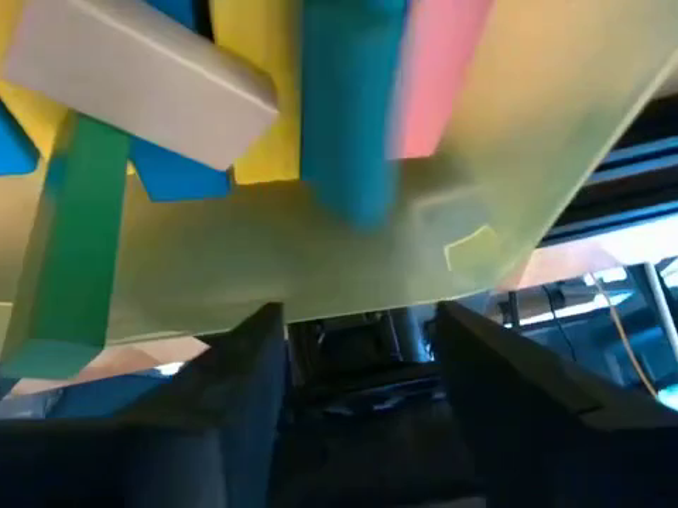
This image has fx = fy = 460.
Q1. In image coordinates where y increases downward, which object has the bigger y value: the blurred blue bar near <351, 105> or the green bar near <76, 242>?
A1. the green bar

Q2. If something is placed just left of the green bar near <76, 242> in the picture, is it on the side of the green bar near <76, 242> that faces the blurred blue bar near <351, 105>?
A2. no

